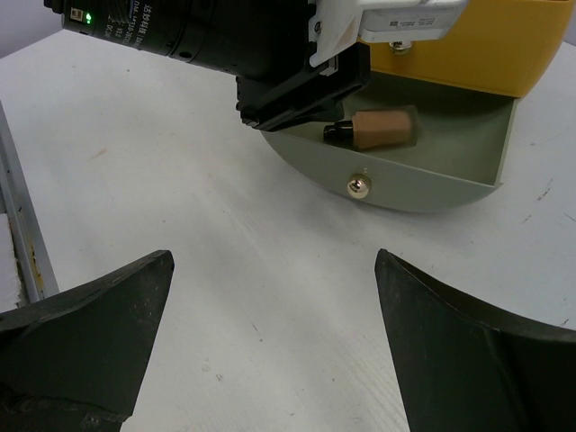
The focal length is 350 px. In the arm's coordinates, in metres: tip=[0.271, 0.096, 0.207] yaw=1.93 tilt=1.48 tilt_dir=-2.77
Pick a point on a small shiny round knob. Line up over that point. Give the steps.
Small shiny round knob: pixel (358, 184)
Spot straight below the gripper: (308, 362)
Gap right in the image ≈ 0.055 m
Gap up in the image ≈ 0.141 m
Image right, in the arm's axes = (cos(yaw), sin(yaw)) = (cos(1.93), sin(1.93)) = (-0.352, 0.936)
Image up, in the arm's axes = (-sin(yaw), cos(yaw)) = (-0.936, -0.352)
Move = gap right · image right + gap up · image up = 0.055 · (-0.352, 0.936) + 0.141 · (-0.936, -0.352) = (-0.151, 0.002) m
Target = tip + move = (0.271, 0.096) + (-0.151, 0.002) = (0.120, 0.098) m
Distance to move = √((-0.151)² + 0.002²) = 0.151 m
Already lined up (within 0.02 m)? 0.151 ≥ 0.02, so no
